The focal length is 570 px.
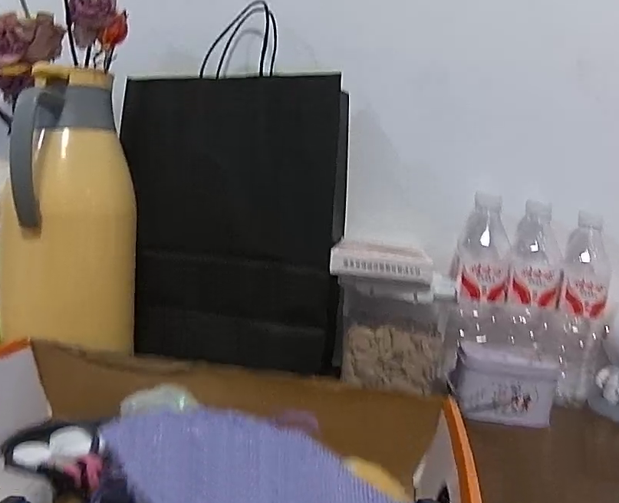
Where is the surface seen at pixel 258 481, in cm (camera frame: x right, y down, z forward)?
(-1.9, 9.1, 21.3)

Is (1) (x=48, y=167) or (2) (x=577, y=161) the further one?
(2) (x=577, y=161)

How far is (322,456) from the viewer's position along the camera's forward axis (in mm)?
247

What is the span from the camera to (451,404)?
352mm

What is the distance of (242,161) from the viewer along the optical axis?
597 millimetres

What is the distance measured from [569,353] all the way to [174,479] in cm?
53.6

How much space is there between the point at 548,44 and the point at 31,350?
663 mm

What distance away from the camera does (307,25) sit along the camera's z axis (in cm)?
68.2

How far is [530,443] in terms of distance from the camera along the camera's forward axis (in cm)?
48.9

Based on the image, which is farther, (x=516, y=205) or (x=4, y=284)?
(x=516, y=205)

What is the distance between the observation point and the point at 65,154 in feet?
1.582

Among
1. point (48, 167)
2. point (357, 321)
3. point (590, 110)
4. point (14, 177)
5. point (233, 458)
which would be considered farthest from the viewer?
point (590, 110)

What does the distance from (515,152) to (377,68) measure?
0.191 metres

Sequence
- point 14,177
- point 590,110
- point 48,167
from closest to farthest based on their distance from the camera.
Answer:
point 14,177 → point 48,167 → point 590,110

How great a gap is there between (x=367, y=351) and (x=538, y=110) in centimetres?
36.4

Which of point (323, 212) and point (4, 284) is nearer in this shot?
point (4, 284)

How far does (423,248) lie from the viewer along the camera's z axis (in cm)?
67.9

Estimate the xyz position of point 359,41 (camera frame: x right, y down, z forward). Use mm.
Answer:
(67, -262, 673)

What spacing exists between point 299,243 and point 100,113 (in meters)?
0.236

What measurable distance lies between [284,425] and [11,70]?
1.496 feet

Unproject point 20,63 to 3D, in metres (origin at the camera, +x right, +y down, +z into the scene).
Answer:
(-0.292, -0.214, 0.528)

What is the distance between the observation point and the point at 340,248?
1.799ft

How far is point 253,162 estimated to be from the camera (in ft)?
1.948
